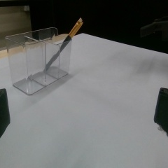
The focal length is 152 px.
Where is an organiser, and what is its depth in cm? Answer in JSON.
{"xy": [38, 59], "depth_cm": 27.2}
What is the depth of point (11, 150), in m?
0.194
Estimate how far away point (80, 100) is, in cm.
29.1
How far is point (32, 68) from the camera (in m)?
0.269
